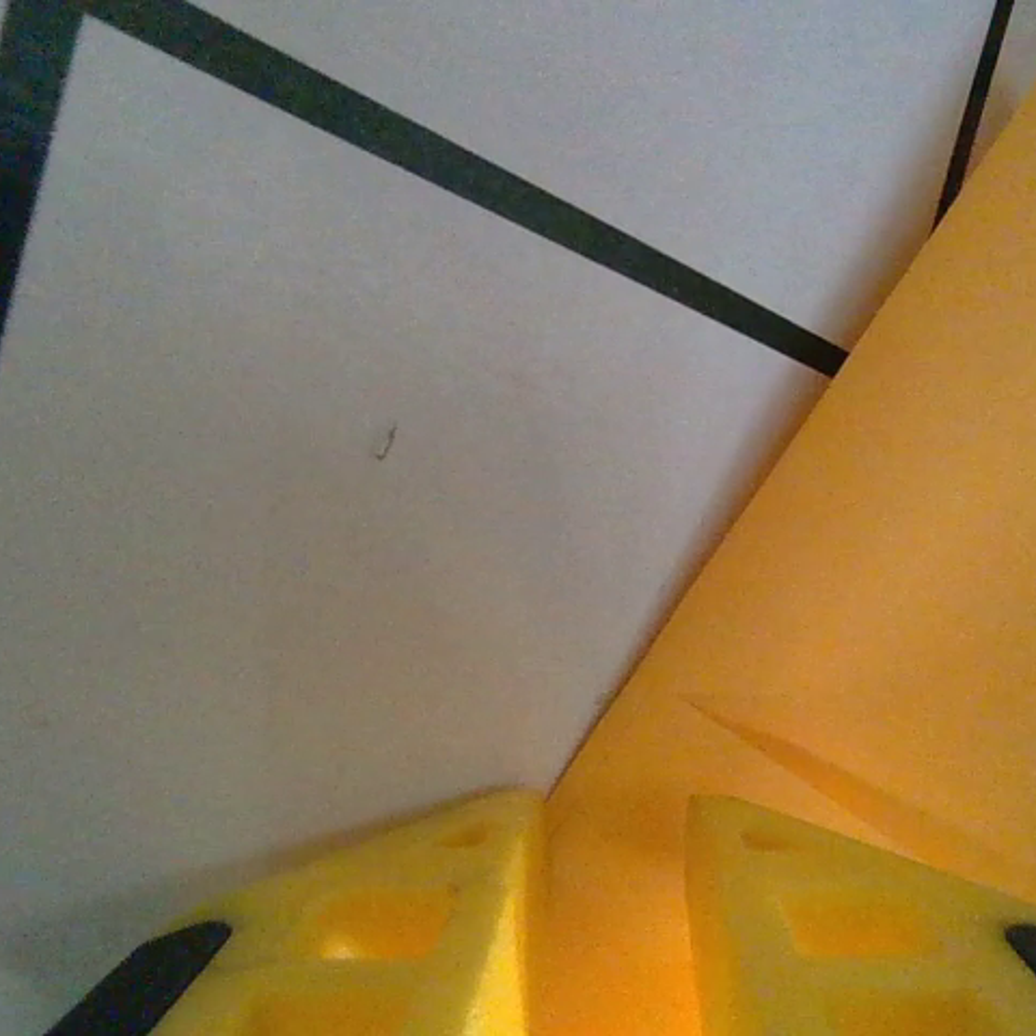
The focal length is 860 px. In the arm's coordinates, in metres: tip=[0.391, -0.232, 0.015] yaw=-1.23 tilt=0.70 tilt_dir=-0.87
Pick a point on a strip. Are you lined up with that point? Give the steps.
Strip: pixel (37, 37)
Going straight down, the gripper lands at: (611, 834)
Offset right in the picture ≈ -0.043 m
Offset up in the picture ≈ 0.074 m
Picture right, in the arm's axes = (cos(yaw), sin(yaw)) = (cos(-1.23), sin(-1.23)) = (0.334, -0.942)
Picture up, in the arm's axes = (-sin(yaw), cos(yaw)) = (0.942, 0.334)
Move = offset right × picture right + offset up × picture up = -0.043 × (0.334, -0.942) + 0.074 × (0.942, 0.334) = (0.055, 0.065) m
Goal = tip + move = (0.391, -0.232) + (0.055, 0.065) = (0.446, -0.167) m
Distance to move = √(0.055² + 0.065²) = 0.085 m
Lined up (within 0.02 m)? 0.085 ≥ 0.02, so no
